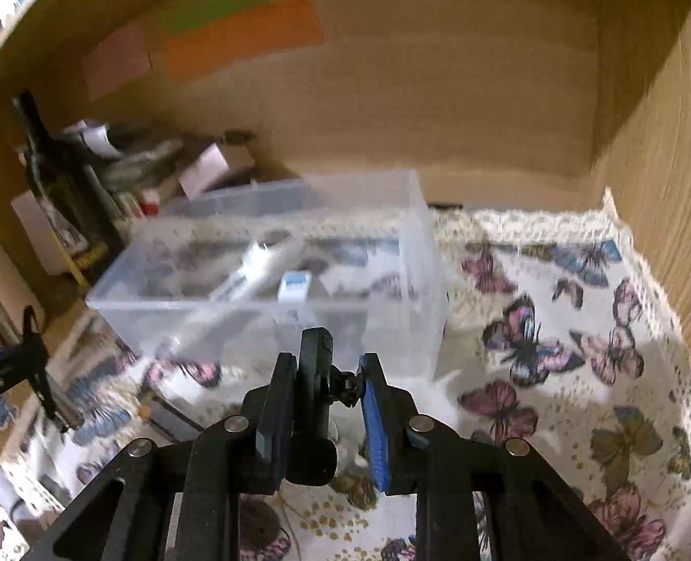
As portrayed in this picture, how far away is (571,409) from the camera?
16.0cm

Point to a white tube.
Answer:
(260, 266)

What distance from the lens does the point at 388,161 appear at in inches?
14.30

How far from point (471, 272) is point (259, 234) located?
22.6 centimetres

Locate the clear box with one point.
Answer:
(384, 316)

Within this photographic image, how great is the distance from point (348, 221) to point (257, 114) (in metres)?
0.18

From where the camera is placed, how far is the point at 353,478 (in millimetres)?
157

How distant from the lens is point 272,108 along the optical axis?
1.111ft

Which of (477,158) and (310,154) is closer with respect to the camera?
(477,158)

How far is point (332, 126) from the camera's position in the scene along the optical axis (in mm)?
345

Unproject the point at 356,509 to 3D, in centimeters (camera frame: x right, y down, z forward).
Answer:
(0.8, 12.5, 14.2)

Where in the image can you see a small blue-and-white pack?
[295,286]

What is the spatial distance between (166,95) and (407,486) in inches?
18.86

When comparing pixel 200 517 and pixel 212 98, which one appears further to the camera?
pixel 212 98

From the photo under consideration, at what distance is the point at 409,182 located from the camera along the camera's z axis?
27.3 centimetres

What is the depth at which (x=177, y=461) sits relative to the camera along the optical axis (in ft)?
0.21

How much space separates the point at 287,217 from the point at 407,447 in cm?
28.9

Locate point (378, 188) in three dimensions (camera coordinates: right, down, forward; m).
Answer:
(0.031, -0.084, 0.282)

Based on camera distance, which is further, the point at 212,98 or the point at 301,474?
the point at 212,98

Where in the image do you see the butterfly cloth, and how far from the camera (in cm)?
[565,357], 18.9 cm

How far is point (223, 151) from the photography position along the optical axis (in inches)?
12.68

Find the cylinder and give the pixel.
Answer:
(4, 320)
